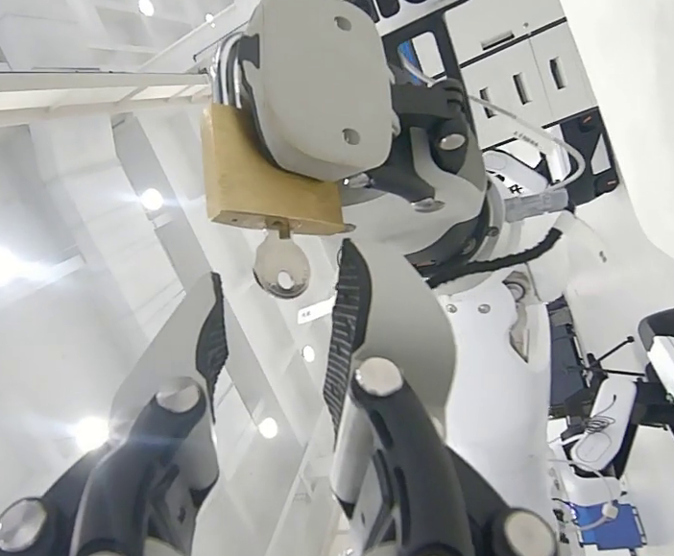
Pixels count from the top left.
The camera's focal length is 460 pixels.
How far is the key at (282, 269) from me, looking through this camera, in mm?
130

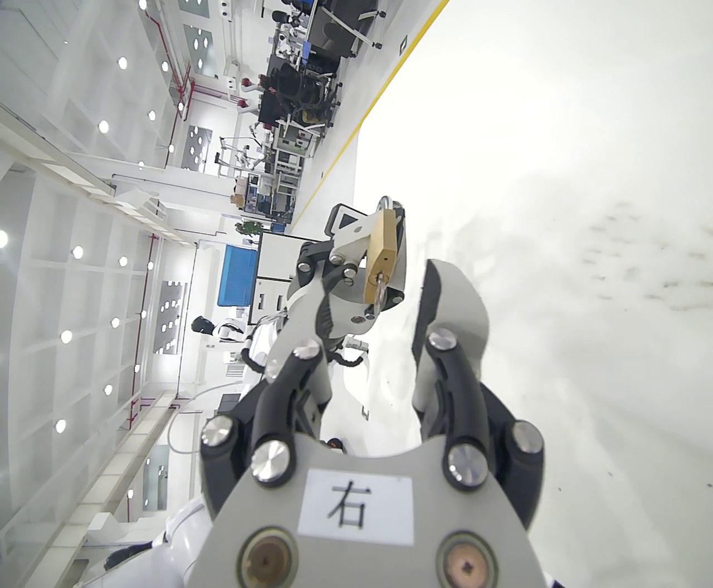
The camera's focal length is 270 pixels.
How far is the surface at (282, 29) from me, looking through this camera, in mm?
3411

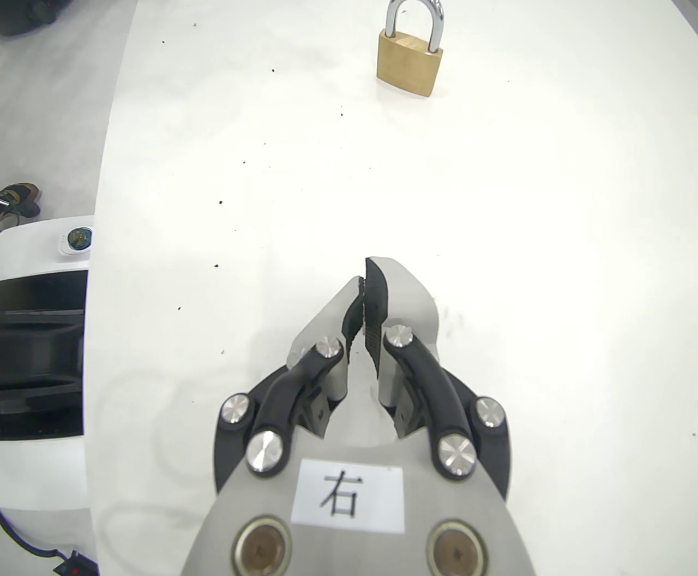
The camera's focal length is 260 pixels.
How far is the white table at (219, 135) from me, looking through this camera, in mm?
186

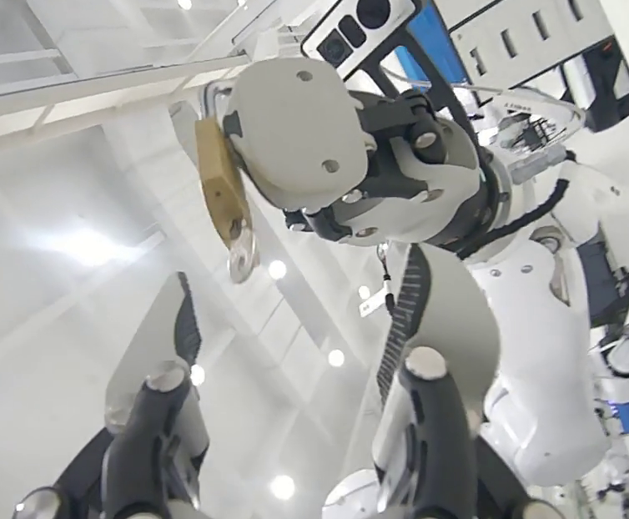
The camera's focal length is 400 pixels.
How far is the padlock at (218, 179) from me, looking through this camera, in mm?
128

